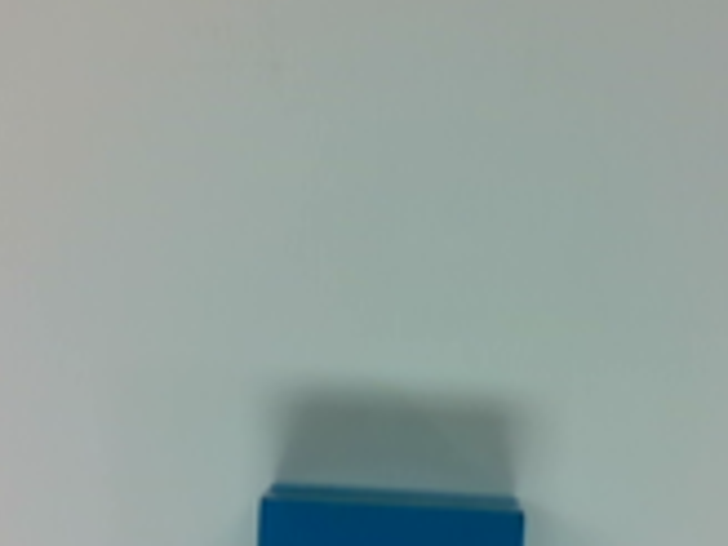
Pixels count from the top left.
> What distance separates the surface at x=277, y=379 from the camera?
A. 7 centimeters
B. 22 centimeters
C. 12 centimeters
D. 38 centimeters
D
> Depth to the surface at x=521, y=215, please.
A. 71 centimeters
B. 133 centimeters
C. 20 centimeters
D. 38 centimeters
D
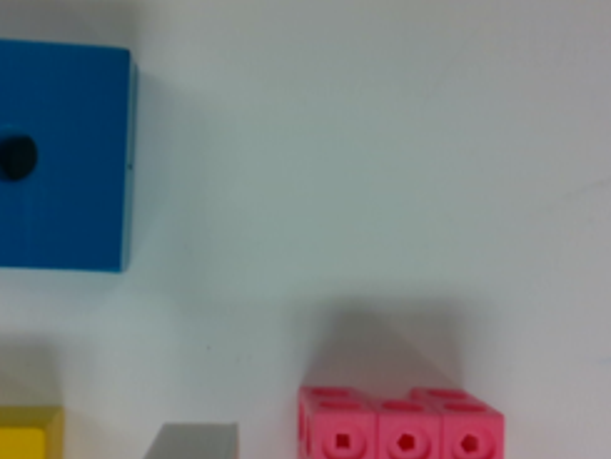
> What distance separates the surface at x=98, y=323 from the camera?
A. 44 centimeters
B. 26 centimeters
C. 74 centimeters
B
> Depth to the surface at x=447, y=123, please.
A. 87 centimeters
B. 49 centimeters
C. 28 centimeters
C
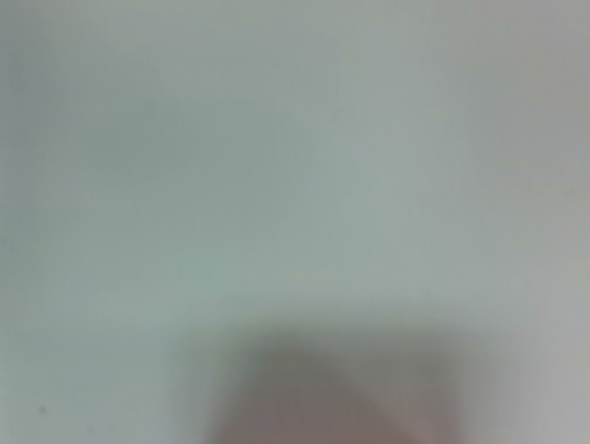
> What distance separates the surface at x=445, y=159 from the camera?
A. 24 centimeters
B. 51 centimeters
A
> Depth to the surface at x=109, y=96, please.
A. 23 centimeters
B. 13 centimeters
A
